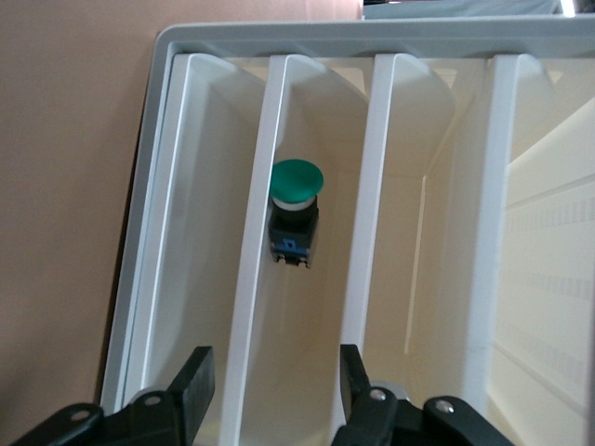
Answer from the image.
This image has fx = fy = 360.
<question>How far into the scene is the green-capped button, counting from the camera?</question>
<answer>23.0 cm</answer>
<question>How much is the width of the green-capped button?</question>
<answer>3.3 cm</answer>
